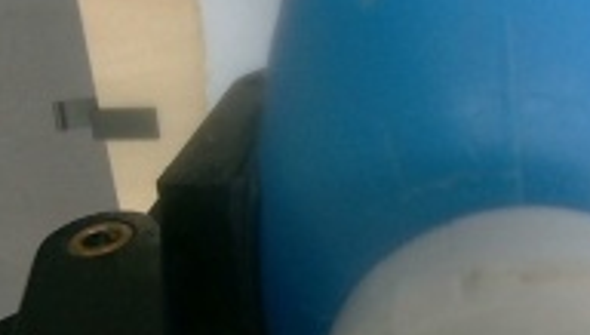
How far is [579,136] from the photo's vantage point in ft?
0.208

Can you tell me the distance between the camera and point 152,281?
71 millimetres

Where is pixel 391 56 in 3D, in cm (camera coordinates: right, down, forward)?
(1.1, -1.2, 7.1)

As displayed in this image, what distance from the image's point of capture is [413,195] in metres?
0.068

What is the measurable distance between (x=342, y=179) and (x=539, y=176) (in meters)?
0.021

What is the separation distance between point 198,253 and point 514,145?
0.039 metres

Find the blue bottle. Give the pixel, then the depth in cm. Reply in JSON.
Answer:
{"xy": [508, 44], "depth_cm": 6.7}

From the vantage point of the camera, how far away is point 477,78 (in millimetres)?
67

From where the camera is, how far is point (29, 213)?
123.3 centimetres

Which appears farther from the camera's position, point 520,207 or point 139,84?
point 139,84

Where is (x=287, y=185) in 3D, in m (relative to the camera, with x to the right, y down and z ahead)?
(0.000, 0.002, 0.078)

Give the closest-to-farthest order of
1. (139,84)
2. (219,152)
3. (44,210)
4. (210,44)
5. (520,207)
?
(520,207) < (219,152) < (210,44) < (139,84) < (44,210)

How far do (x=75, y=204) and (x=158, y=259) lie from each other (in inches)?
46.71

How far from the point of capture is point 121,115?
450mm

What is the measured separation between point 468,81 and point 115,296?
0.040 metres

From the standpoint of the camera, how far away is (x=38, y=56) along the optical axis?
1136 millimetres

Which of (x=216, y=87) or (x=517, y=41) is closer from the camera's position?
(x=517, y=41)

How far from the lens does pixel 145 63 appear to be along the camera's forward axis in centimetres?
43.3
